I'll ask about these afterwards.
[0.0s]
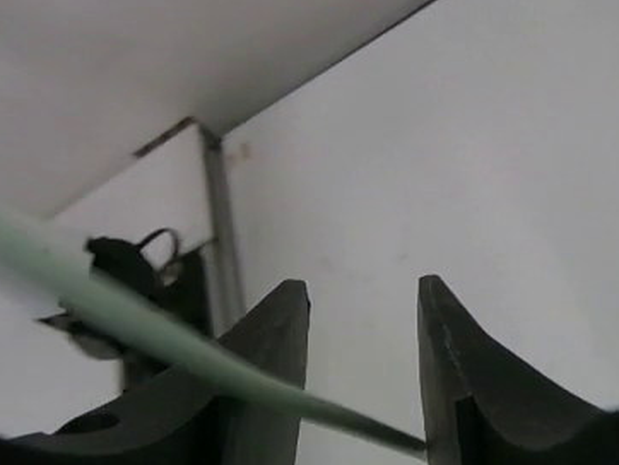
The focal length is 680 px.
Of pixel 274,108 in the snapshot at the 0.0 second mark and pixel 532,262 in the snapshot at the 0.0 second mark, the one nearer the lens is pixel 532,262 in the snapshot at the 0.0 second mark.
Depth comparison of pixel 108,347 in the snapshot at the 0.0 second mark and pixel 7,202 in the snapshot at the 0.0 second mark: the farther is pixel 7,202 in the snapshot at the 0.0 second mark.
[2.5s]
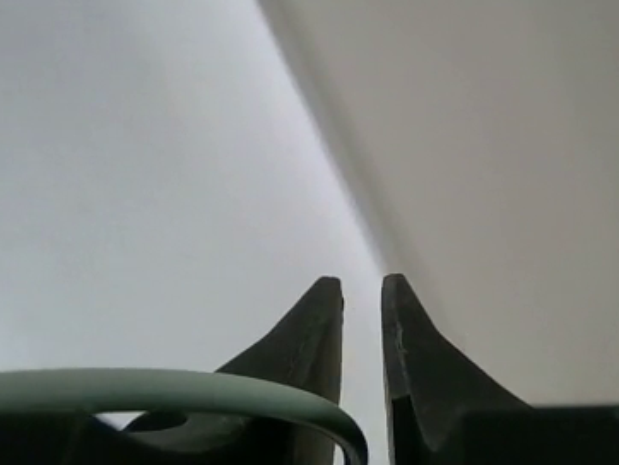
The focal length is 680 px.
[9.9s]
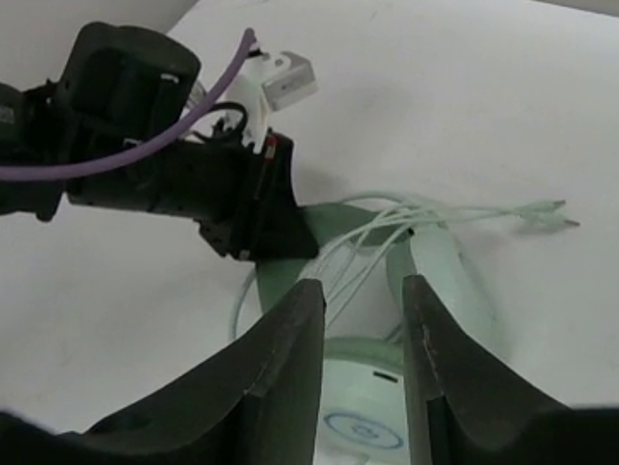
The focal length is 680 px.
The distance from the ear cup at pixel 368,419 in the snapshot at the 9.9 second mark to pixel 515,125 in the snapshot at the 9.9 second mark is 29 cm.
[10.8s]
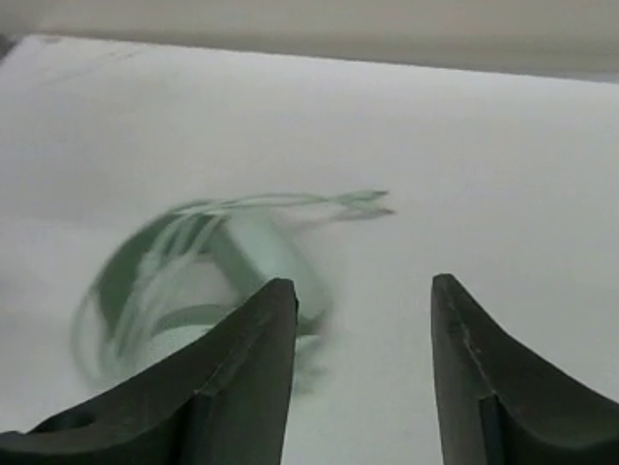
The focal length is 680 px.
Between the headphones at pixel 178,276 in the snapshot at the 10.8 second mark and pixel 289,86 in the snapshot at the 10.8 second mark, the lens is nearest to the headphones at pixel 178,276 in the snapshot at the 10.8 second mark.
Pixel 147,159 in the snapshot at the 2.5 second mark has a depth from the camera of 47 cm.
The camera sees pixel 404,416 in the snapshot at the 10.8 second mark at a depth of 47 cm.
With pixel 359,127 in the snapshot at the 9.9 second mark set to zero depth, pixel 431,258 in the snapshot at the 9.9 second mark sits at -20 cm.
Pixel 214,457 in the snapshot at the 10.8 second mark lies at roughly 8 cm from the camera.
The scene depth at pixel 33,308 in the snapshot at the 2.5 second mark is 42 cm.
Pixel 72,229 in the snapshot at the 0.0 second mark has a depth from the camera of 87 cm.
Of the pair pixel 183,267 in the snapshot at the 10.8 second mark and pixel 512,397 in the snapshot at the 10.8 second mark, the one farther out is pixel 183,267 in the snapshot at the 10.8 second mark.
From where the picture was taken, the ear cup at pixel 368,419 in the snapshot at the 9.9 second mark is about 40 cm away.
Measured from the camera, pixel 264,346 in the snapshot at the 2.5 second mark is 10 cm away.
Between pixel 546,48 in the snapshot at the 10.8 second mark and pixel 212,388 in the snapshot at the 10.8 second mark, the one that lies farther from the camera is pixel 546,48 in the snapshot at the 10.8 second mark.
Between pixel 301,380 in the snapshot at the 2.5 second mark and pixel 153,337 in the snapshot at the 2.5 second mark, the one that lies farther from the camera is pixel 153,337 in the snapshot at the 2.5 second mark.
